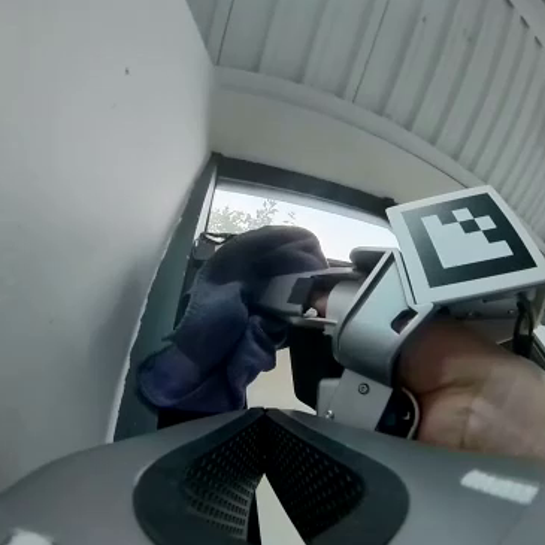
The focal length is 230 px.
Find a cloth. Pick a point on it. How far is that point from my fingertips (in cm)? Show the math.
Where the fingertips would meet: pixel (275, 407), depth: about 11.0 cm
Cloth: pixel (221, 345), depth: about 15.5 cm
Ahead = object depth - fingertip depth = 15.5 - 11.0 = 4.5 cm
Right of the fingertips: about -3.5 cm
Down from the fingertips: about -2.4 cm
Total distance = sqrt(ahead^2 + right^2 + down^2) = sqrt(4.5^2 + (-3.5)^2 + (-2.4)^2) = 6.2 cm
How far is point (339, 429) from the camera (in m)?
0.084
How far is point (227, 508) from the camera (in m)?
0.073
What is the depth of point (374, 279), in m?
0.104
